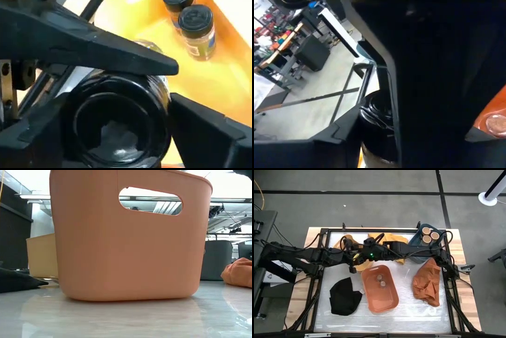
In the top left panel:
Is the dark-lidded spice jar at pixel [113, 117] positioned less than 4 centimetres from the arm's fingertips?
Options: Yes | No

Yes

